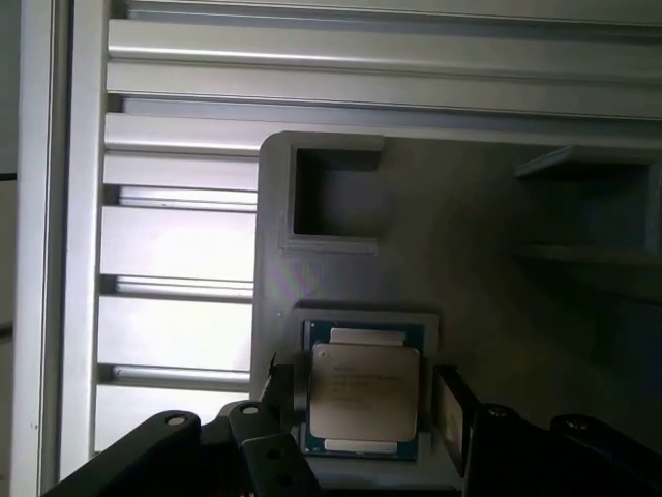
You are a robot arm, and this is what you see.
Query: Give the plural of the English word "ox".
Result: Oxen
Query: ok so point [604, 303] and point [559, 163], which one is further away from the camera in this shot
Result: point [604, 303]
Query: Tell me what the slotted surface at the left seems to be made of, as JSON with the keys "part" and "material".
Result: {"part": "slotted surface", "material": "metal"}
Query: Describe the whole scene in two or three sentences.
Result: A black robotic gripper reaches in from the bottom of the view, with its fingers on either side of a square computer processor. The processor sits in a recess of a grey fixture that also has raised, walled holders on it. The fixture rests on a slotted, silvery metal surface.
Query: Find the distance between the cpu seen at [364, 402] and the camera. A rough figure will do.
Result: 6 inches
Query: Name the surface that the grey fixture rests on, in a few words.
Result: A slotted, silvery metal table
